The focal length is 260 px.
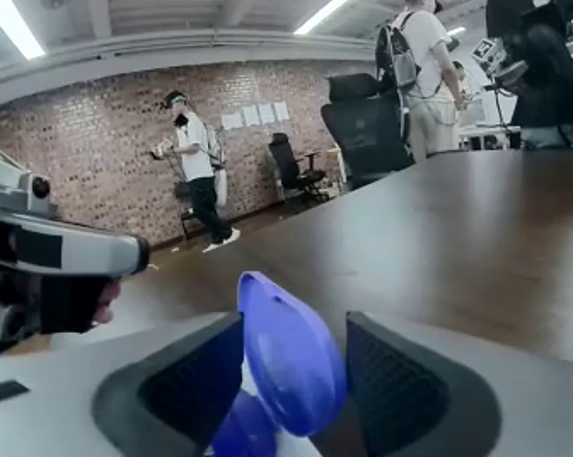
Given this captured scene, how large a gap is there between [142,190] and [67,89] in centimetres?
166.3

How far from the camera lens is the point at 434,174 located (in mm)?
633

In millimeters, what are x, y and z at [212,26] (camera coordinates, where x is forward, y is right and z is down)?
(2996, -1110, -2929)

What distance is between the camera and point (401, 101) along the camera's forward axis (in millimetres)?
1360

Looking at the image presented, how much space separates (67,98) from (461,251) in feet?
13.05

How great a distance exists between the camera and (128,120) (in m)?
2.84

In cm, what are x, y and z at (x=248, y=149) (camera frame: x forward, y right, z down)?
(377.6, -59.2, -120.7)

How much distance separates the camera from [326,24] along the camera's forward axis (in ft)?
11.44

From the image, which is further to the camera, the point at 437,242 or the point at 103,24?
the point at 103,24

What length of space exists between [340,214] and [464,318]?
0.36 m

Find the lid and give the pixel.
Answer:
(289, 355)

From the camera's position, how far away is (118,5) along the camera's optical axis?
1.97 meters

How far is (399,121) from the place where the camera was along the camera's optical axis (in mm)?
1353

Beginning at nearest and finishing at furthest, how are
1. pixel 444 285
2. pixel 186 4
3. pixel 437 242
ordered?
pixel 444 285
pixel 437 242
pixel 186 4

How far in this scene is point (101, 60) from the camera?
2.45 meters

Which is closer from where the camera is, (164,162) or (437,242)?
(437,242)

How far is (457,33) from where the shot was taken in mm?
3610

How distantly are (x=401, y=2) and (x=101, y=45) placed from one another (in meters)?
4.41
